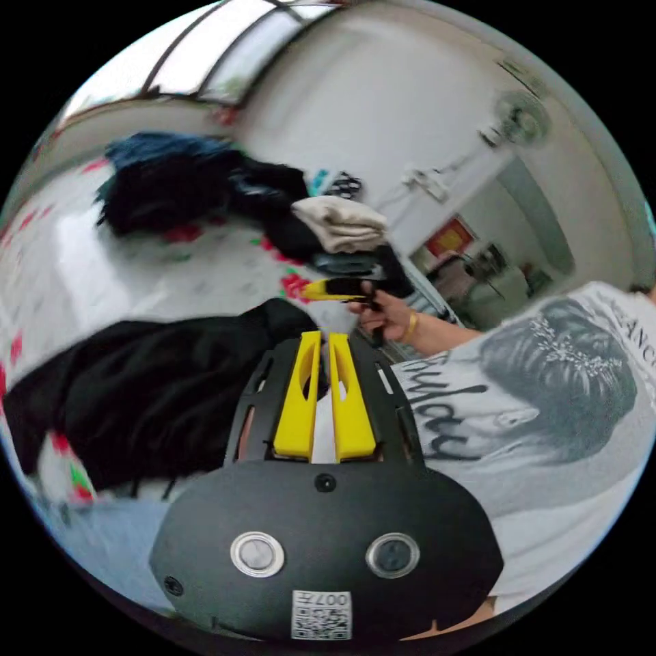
Query: How far away does pixel <326, 307> sit from the point where this was shot?
Result: About 666 mm
